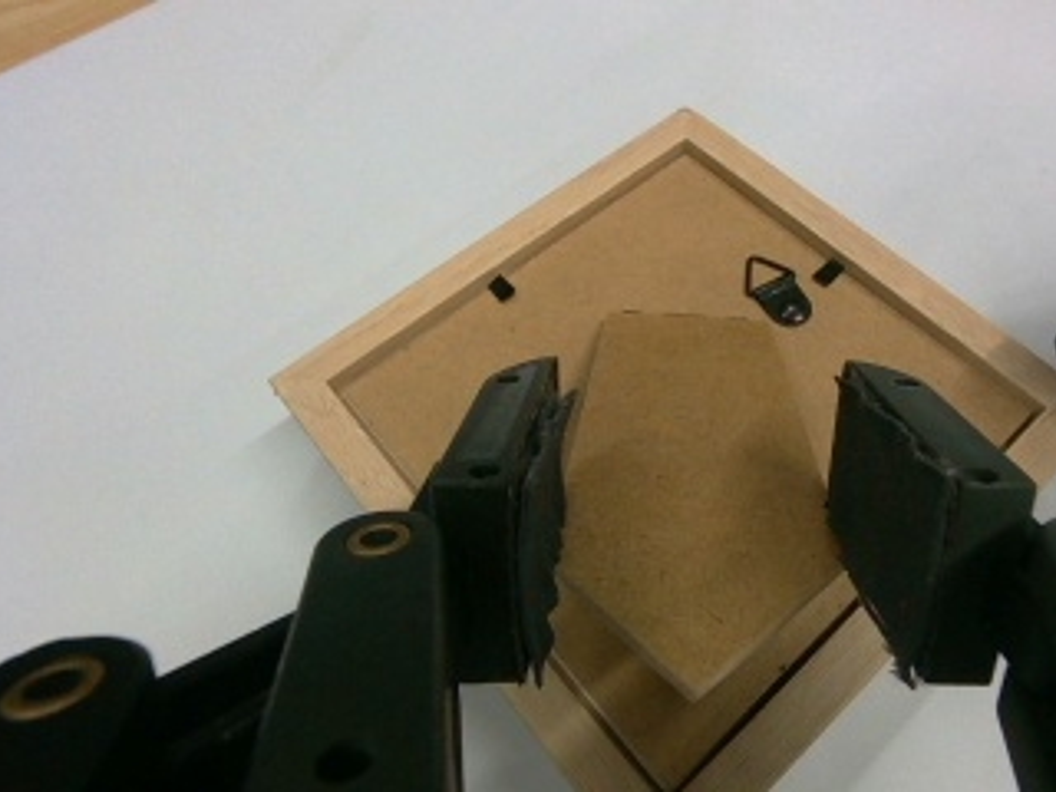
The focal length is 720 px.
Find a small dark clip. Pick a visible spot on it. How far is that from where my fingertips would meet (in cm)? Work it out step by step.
Where the fingertips would meet: pixel (694, 444), depth ≈ 11.4 cm
Small dark clip: pixel (780, 298), depth ≈ 15.8 cm
Forward = object depth - fingertip depth = 15.8 - 11.4 = 4.4 cm
Right of the fingertips ≈ 2.3 cm
Down from the fingertips ≈ -2.9 cm
Straight-line distance = √(forward² + right² + down²) = √(4.4² + 2.3² + (-2.9)²) = 5.7 cm
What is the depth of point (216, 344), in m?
0.190
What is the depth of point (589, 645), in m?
0.125
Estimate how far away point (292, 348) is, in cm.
18.9
